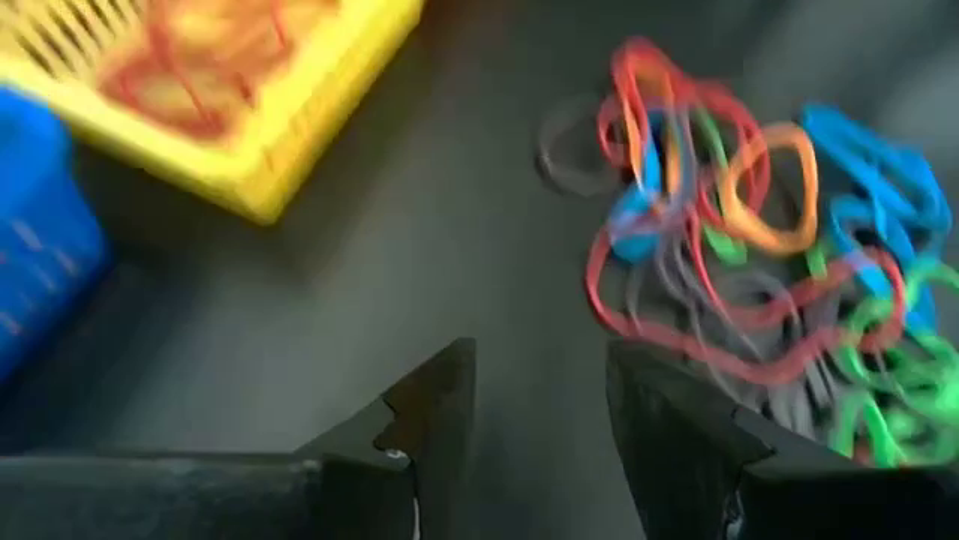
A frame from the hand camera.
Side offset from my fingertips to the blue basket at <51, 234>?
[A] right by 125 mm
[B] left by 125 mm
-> B
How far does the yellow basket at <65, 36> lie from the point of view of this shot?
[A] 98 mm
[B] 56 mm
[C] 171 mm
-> C
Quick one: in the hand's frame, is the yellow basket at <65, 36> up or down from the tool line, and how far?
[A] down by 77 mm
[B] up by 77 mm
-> B
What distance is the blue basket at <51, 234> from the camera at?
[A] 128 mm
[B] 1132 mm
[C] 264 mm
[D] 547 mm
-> A
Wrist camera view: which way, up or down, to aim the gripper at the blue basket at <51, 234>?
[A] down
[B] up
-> B
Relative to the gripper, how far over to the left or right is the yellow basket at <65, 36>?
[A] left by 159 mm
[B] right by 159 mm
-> A
